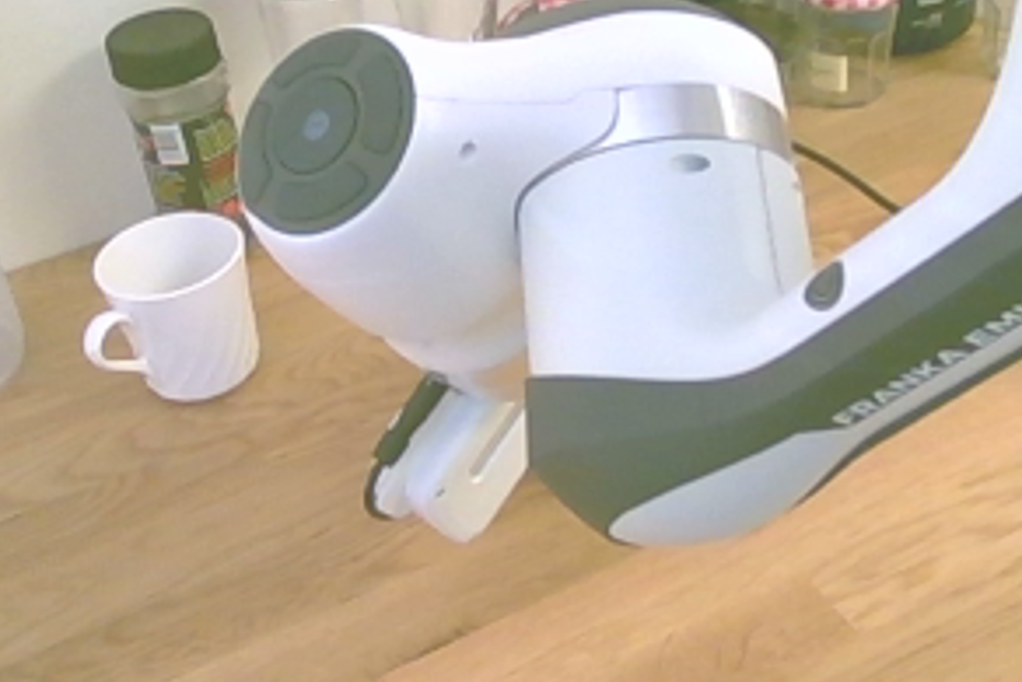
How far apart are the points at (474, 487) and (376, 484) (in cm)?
5.5
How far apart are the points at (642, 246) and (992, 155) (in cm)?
12.1
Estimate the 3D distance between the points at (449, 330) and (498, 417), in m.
0.115
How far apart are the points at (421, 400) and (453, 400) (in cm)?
1.8
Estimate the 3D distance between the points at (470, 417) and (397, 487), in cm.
4.3
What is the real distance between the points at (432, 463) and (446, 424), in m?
0.017
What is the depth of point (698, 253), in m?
0.409
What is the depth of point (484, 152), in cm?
41.8
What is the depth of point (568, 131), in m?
0.423
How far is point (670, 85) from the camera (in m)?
0.429
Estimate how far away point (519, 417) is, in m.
0.600
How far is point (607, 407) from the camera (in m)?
0.399
